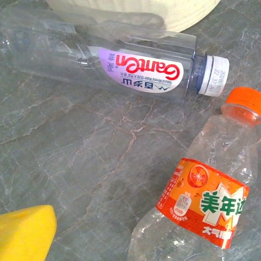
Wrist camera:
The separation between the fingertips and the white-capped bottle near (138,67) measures 4.1 in.
